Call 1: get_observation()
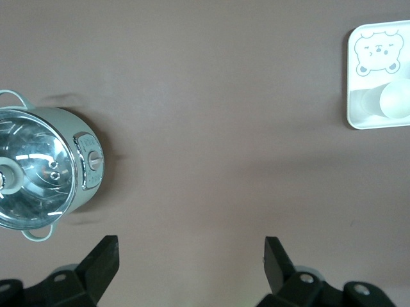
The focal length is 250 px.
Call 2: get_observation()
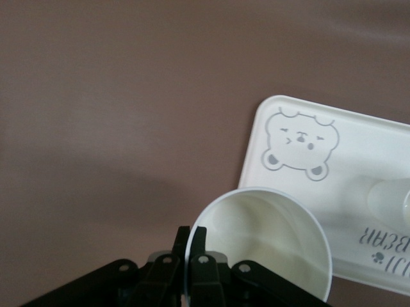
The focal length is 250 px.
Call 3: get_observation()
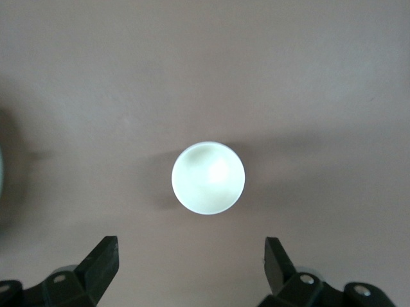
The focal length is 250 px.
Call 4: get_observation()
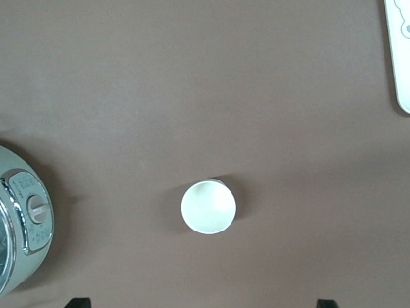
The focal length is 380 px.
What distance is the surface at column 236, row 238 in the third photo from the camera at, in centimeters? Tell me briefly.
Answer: I'd say 35.5 cm.
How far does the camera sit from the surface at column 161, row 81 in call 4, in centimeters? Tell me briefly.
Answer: I'd say 60.2 cm.
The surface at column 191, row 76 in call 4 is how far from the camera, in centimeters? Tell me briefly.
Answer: It's about 59.9 cm away.
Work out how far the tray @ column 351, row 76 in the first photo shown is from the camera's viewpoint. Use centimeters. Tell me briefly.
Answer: Maybe 54.7 cm.
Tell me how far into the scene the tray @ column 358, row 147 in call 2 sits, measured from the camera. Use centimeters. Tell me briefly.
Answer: It's 34.3 cm away.
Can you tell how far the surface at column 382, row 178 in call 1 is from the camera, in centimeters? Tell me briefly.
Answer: The surface at column 382, row 178 in call 1 sits about 58.7 cm away.
